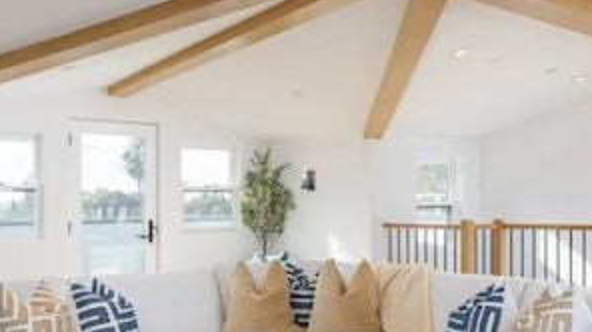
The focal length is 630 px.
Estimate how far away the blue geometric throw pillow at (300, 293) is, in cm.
373.4
